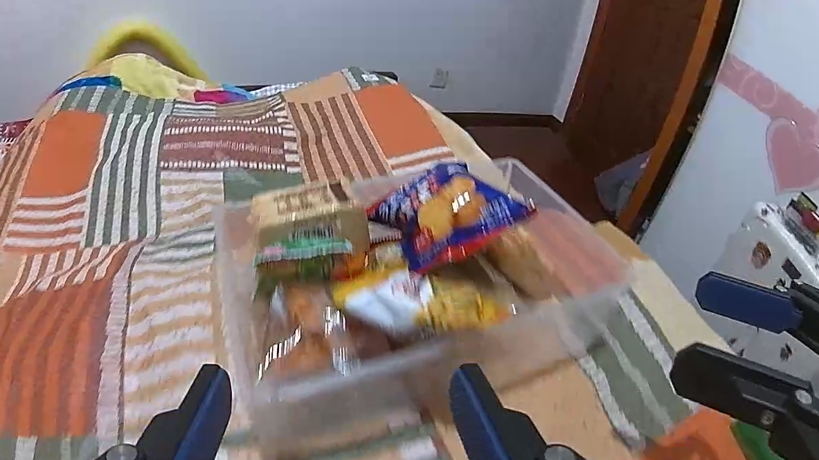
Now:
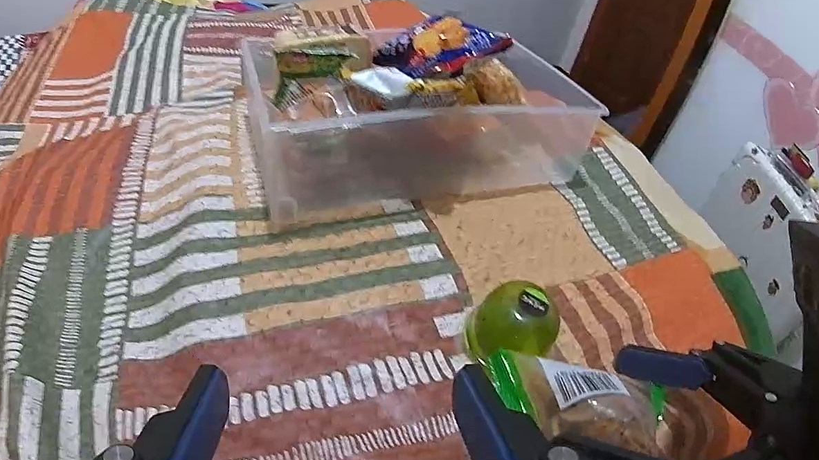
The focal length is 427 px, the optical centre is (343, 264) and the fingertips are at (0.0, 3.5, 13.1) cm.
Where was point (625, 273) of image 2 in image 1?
[643, 457]
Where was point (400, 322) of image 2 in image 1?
out of view
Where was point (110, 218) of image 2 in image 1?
[93, 424]
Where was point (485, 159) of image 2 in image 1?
[498, 342]
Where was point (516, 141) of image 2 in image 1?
[533, 315]
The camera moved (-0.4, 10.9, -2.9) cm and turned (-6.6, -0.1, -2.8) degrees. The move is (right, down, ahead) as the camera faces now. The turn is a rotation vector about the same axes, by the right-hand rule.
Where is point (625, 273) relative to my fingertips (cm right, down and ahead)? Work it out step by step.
Match in image 1: (643, 457)
Lens distortion: too large to triangulate
Depth ≈ 25.4 cm
Right of the camera ≈ 20.0 cm
Down from the camera ≈ 0.7 cm
Offset = (right, down, depth) − fingertips = (20.0, 0.7, 25.4) − (0.0, 3.5, 13.1) = (20.0, -2.8, 12.3) cm
Would closing now pinch that exact spot? no
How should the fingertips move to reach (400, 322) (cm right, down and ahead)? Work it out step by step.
Match in image 1: out of view, so can't triangulate
Depth ≈ 22.6 cm
Right of the camera = (x − centre x) × depth ÷ focal length = (400 − 343) × 22.6 ÷ 427 = 3.0 cm
Down from the camera = (y − centre y) × depth ÷ focal length = (322 − 264) × 22.6 ÷ 427 = 3.1 cm
Offset = (right, down, depth) − fingertips = (3.0, 3.1, 22.6) − (0.0, 3.5, 13.1) = (3.0, -0.4, 9.5) cm
Would closing now pinch that exact spot? no
